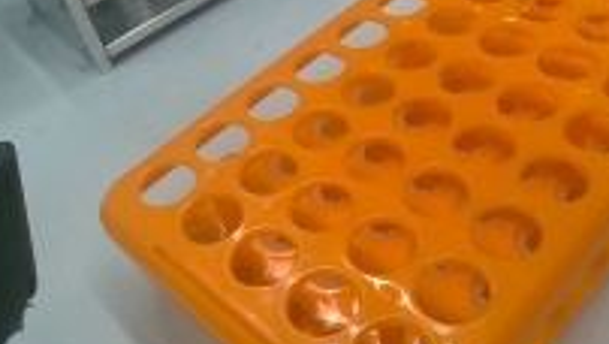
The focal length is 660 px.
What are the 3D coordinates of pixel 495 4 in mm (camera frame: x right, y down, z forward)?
(69, -60, 234)

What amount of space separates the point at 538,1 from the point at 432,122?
6.8cm

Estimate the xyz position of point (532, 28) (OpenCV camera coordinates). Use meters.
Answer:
(0.077, -0.048, 0.221)

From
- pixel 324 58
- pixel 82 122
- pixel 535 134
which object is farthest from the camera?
pixel 82 122

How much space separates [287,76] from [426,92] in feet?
0.159

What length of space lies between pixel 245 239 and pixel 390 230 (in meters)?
0.040

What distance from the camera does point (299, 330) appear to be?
16.0 cm

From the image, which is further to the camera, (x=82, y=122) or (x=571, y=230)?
(x=82, y=122)

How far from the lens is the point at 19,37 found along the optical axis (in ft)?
1.231

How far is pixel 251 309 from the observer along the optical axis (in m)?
0.164

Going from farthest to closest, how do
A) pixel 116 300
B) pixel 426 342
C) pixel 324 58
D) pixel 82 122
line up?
pixel 82 122 → pixel 324 58 → pixel 116 300 → pixel 426 342

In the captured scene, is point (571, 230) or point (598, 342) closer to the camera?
point (571, 230)

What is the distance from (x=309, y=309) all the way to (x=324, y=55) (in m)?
0.120

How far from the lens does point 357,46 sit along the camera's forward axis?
0.753 ft

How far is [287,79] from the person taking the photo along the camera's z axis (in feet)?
0.738

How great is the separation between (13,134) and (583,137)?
0.252m

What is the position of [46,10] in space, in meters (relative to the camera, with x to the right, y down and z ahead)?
(-0.139, -0.087, 0.352)

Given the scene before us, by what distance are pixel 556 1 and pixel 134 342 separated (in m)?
0.188

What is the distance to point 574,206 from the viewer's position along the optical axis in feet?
0.554

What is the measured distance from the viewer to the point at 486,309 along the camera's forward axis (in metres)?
0.154

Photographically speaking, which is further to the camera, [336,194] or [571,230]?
[336,194]

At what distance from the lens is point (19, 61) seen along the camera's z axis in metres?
0.357

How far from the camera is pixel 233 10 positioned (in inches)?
13.91
